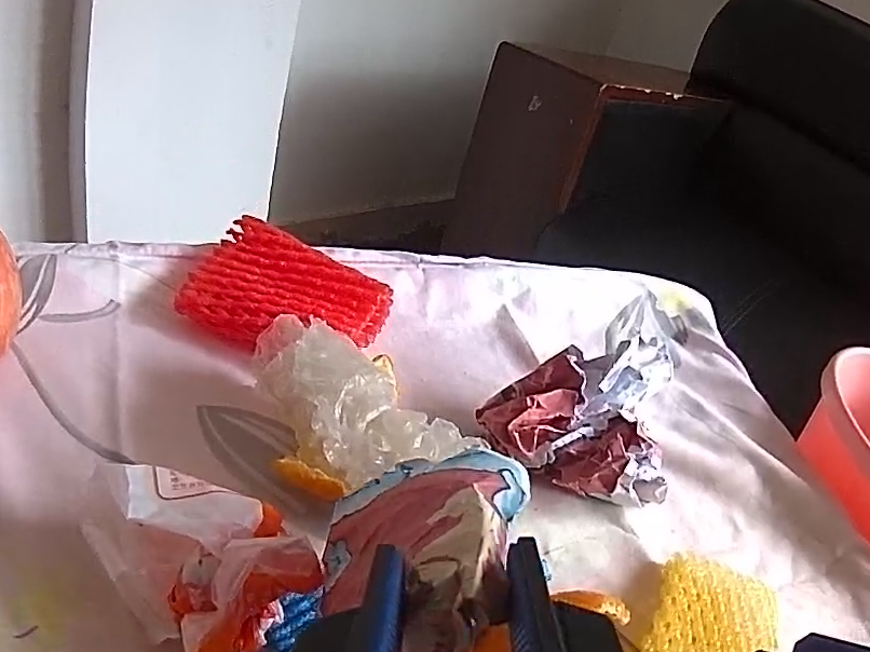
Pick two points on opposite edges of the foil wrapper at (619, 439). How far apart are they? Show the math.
Actual span ~ 7.7 cm
Endpoints: (560, 353), (660, 500)
Apparent span = sqrt((660 - 560)**2 + (500 - 353)**2) = 178 px
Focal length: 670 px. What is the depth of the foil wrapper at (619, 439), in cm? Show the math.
Depth = focal length * actual span / apparent span = 670 * 7.7 / 178 = 29.0 cm
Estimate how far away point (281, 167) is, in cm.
116.0
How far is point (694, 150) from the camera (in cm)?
106.3
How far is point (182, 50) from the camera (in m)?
0.659
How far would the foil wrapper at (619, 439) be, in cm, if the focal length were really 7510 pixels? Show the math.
Depth = focal length * actual span / apparent span = 7510 * 7.7 / 178 = 324.9 cm
